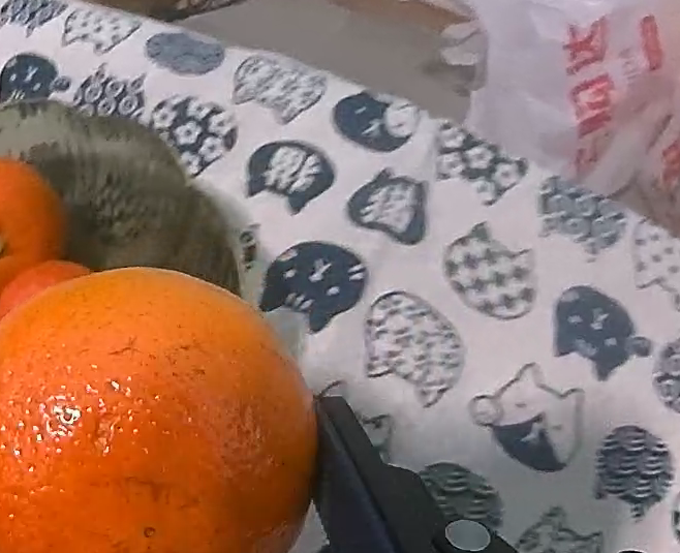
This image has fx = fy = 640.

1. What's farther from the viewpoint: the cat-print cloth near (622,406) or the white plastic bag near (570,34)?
The white plastic bag
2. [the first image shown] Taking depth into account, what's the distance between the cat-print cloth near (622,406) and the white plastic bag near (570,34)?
43.3 centimeters
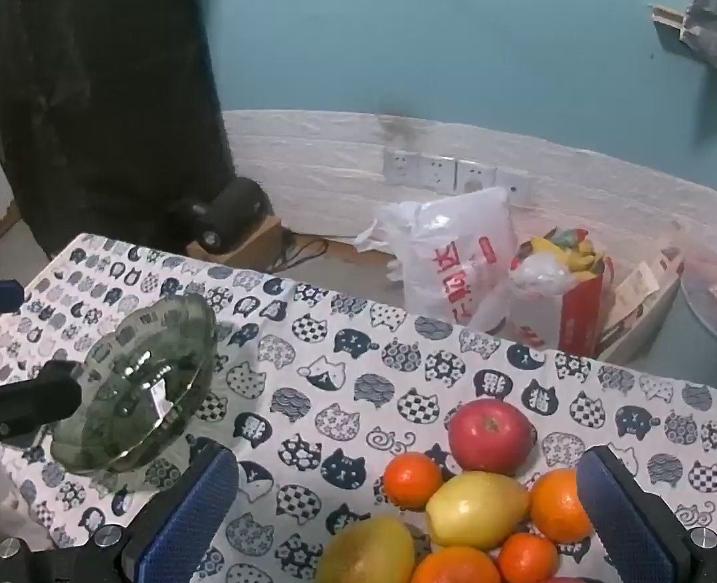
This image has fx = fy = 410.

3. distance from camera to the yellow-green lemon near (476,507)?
25.4 centimeters
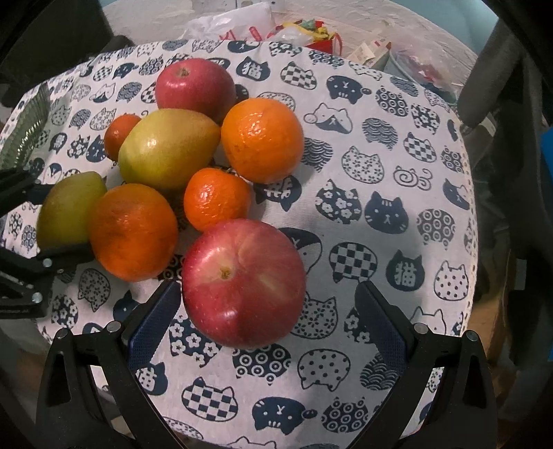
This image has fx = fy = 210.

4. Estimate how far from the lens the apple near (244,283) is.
9.4 centimeters
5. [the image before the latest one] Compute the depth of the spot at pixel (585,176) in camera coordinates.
70.2 centimeters
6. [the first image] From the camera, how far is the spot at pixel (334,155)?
27.0 centimeters
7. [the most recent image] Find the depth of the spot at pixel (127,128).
14.0 centimeters
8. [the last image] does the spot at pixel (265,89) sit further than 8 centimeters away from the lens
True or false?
True
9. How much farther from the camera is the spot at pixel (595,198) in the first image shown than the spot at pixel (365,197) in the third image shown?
9.7 centimeters
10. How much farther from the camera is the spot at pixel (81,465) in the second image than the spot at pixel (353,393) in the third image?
18.7 centimeters
